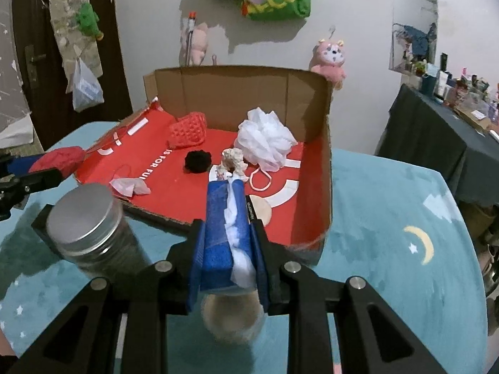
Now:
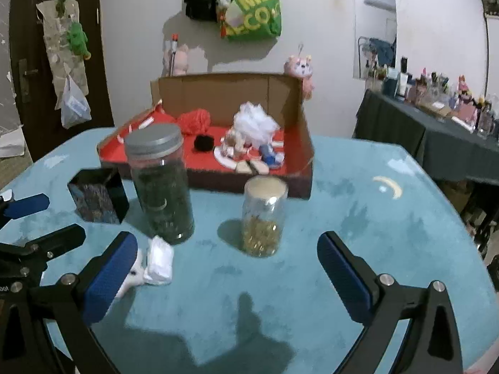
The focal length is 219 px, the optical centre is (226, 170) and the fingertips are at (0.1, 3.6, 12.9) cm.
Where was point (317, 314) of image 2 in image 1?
out of view
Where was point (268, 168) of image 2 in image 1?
[270, 210]
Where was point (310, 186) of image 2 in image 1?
[317, 256]
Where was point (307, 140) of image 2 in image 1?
[327, 182]
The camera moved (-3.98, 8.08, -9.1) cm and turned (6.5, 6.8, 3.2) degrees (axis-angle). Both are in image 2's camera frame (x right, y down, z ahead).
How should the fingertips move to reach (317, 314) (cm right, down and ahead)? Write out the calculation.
Same point in image 1: out of view, so can't triangulate
Depth by eye ≈ 15.4 cm
Right of the camera ≈ 8.2 cm
Down from the camera ≈ 12.9 cm
Offset = (right, down, depth) − fingertips = (8.2, 12.9, 15.4) − (0.1, 3.6, 12.9) = (8.1, 9.3, 2.5) cm
If I closed now, would that point be between the fingertips? no
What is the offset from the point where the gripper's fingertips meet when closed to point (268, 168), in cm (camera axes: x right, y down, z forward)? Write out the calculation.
Same point in image 1: (270, 210)
Lens distortion: small
Without the rotation = (270, 210) rotated by (-6.5, -6.8, -3.2) degrees = (247, 234)
Parallax in y = 234 − 168 = 66 px
Pixels from centre = 234 − 170 = 64 px
Depth = (focal length × move down − pixels from centre × move ahead) / parallax = (219 × 8.08 − 64 × (-9.1)) / 66 = (1769.52 − (-582.4)) / 66 = 2351.92 / 66 = 35.6 cm
Right of the camera = (x − centre x) × depth / focal length = (268 − 226) × 35.6 / 219 = 6.8 cm
Down from the camera = (y − centre y) × depth / focal length = (168 − 170) × 35.6 / 219 = -0.3 cm
Offset = (right, down, depth) − fingertips = (6.8, -0.3, 35.6) − (0.1, 3.6, 12.9) = (6.7, -3.9, 22.7) cm
If I closed now, would that point be between the fingertips? no
